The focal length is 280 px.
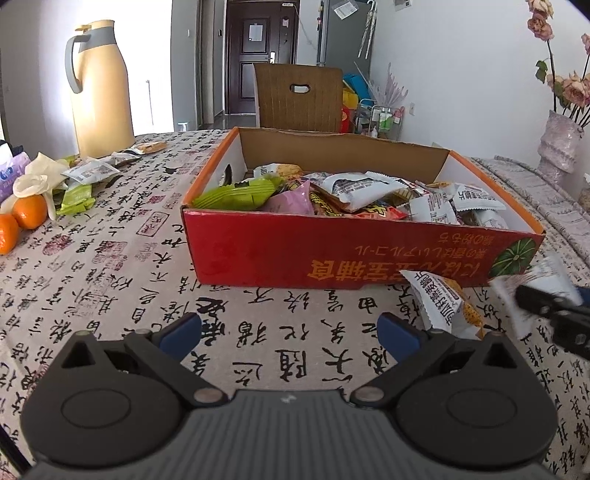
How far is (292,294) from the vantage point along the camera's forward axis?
0.210 m

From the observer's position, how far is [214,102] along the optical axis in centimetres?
349.3

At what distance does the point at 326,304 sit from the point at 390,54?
255.8 cm

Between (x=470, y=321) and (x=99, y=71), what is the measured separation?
2.211 ft

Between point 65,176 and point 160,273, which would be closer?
point 160,273

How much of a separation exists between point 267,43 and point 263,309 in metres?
4.751

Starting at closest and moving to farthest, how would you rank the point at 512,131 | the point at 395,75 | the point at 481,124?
the point at 512,131 < the point at 481,124 < the point at 395,75

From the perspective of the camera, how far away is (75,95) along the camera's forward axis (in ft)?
1.191

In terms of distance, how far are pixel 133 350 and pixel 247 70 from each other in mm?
4802

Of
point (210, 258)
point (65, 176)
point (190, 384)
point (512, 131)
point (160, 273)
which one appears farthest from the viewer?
point (512, 131)

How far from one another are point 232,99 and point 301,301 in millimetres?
4684

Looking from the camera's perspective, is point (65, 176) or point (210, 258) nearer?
point (210, 258)

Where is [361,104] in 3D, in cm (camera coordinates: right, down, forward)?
(61.4, -121.9, 208.4)

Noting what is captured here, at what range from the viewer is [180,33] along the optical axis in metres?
2.004

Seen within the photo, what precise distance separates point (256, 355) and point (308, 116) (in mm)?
1106

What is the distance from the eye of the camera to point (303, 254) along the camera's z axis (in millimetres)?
189

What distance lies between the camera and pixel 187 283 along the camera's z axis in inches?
8.33

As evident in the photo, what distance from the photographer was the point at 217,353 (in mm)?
164

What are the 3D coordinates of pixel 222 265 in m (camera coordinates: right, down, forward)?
(-0.049, 0.013, 0.196)

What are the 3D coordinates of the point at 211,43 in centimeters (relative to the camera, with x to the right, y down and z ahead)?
(-108.5, -282.6, 295.9)

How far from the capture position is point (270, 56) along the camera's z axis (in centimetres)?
371.9

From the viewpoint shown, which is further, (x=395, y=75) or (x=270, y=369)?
(x=395, y=75)

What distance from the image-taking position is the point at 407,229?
0.573 ft
